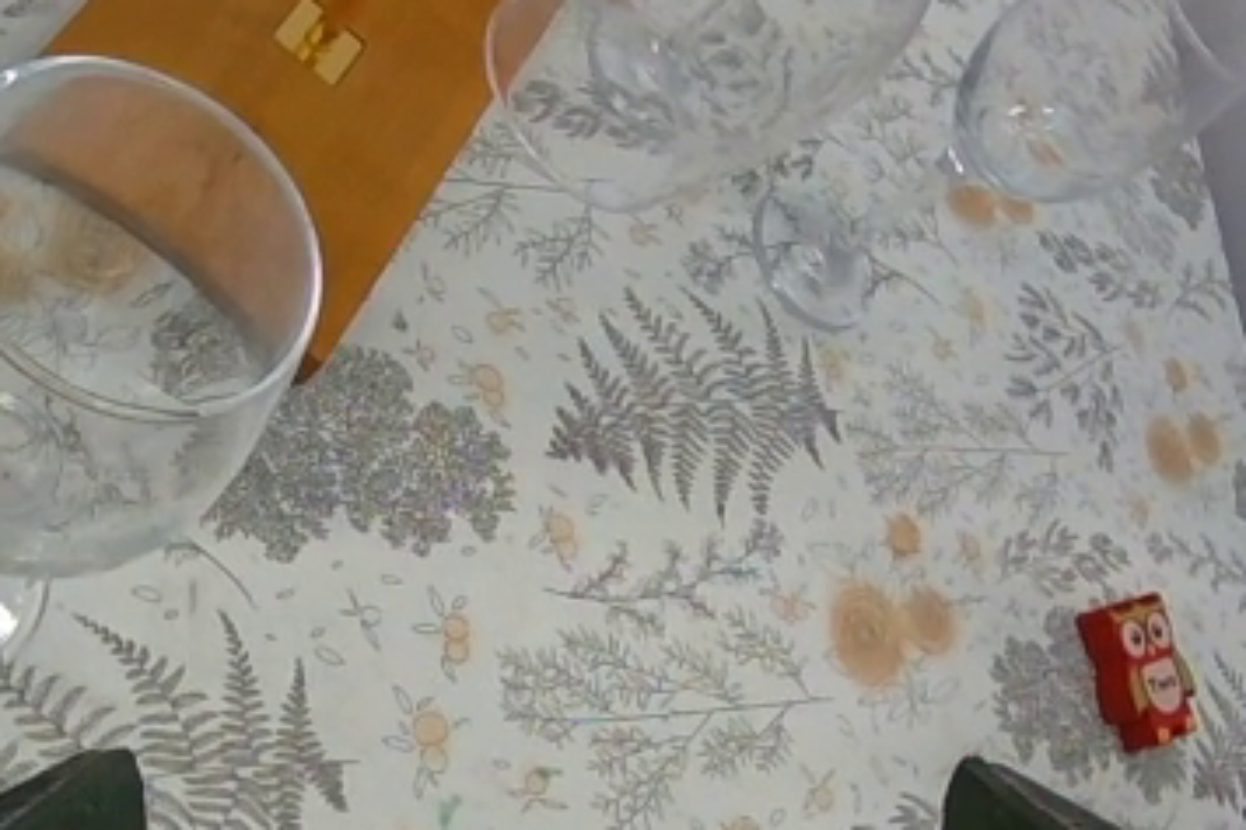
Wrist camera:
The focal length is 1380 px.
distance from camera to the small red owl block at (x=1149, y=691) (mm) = 645
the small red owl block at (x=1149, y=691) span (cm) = 6.7
